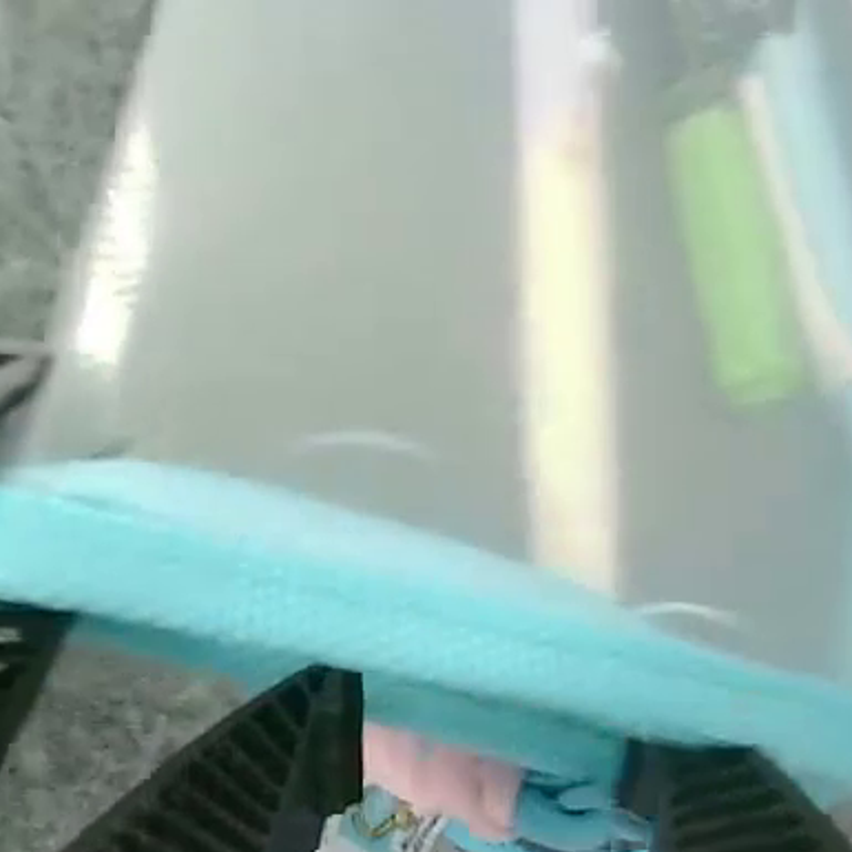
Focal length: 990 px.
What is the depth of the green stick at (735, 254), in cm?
19.0
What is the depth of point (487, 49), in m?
0.189
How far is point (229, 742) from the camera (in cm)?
11.2
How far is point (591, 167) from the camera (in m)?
0.194
